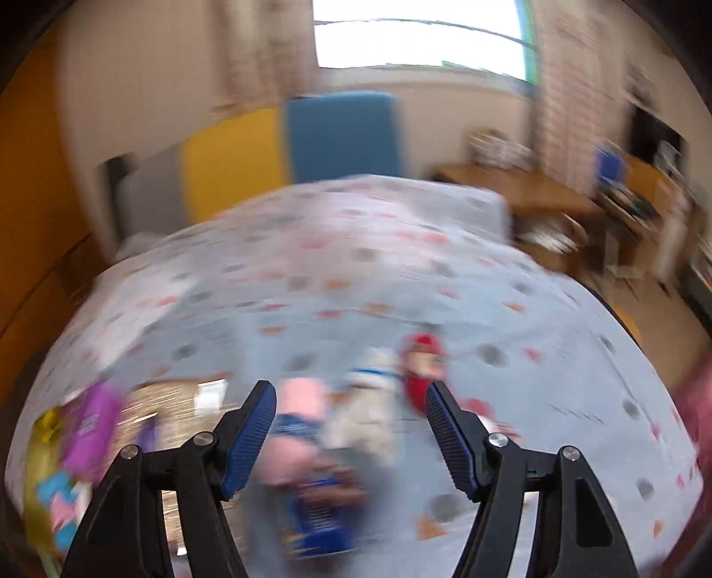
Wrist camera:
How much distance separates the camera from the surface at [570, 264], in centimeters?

about 75.7 centimeters

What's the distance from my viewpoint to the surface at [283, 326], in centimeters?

about 40.7 centimeters

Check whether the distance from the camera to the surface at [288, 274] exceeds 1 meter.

no

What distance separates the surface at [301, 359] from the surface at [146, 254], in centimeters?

about 75.8 centimeters

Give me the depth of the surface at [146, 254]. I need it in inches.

about 28.2 inches

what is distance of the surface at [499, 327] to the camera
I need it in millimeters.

about 354 millimeters

